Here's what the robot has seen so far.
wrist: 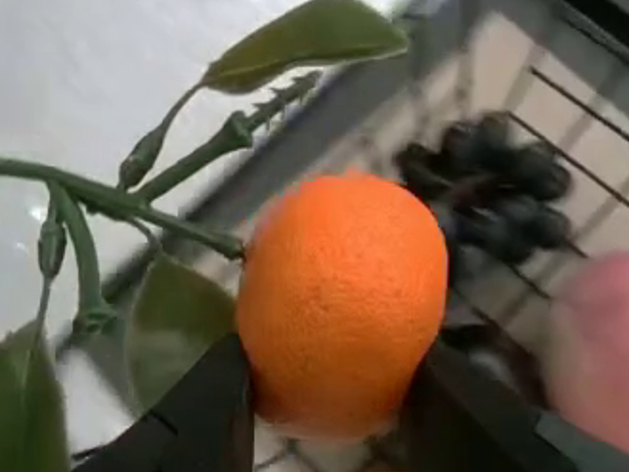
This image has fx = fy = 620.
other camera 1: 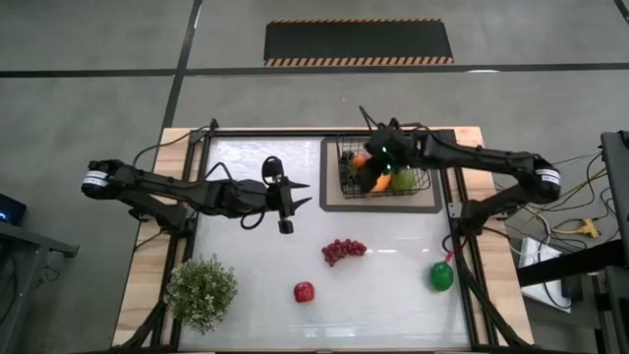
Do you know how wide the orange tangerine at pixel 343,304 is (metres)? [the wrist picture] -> 0.032
